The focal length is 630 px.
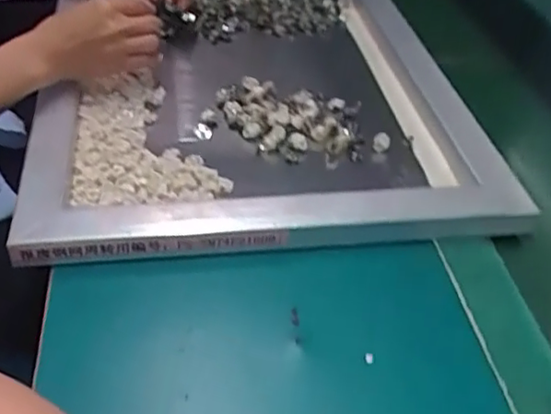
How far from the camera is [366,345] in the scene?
0.45 metres

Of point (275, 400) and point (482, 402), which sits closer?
point (482, 402)

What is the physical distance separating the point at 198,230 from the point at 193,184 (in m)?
0.07

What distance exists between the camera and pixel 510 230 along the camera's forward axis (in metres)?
0.54

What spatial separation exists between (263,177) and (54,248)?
0.626 feet

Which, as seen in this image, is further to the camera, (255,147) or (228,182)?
(255,147)

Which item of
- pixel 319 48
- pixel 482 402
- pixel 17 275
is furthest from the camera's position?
pixel 319 48

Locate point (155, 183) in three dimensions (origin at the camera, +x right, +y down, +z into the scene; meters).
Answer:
(-0.103, -0.021, 0.537)

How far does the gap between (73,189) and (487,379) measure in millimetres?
355

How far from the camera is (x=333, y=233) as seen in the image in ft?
1.66

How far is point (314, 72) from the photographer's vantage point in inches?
29.99

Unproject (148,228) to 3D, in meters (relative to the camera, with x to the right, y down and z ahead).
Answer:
(-0.097, 0.016, 0.479)

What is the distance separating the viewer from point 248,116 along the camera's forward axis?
637 millimetres

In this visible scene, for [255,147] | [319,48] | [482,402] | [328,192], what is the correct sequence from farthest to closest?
[319,48] → [255,147] → [328,192] → [482,402]

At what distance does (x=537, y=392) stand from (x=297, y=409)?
0.17 metres

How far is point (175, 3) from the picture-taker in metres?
0.75

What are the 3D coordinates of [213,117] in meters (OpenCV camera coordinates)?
(-0.063, -0.090, 0.636)

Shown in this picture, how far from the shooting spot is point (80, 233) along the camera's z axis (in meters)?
0.47

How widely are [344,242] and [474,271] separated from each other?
106mm

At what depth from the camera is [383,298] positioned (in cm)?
47.4

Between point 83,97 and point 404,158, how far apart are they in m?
0.32

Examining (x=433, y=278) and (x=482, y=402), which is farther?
(x=433, y=278)

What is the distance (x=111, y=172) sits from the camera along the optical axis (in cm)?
55.0
